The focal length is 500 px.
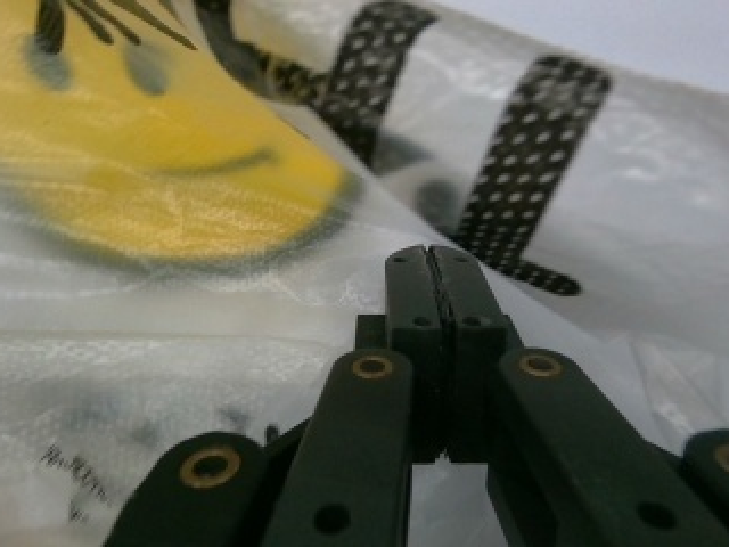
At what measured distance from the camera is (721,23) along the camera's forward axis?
0.407 ft

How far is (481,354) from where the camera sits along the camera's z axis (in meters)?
0.077

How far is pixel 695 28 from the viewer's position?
12.6 cm

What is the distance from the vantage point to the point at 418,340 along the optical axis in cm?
7.8

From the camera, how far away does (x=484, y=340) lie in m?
0.077
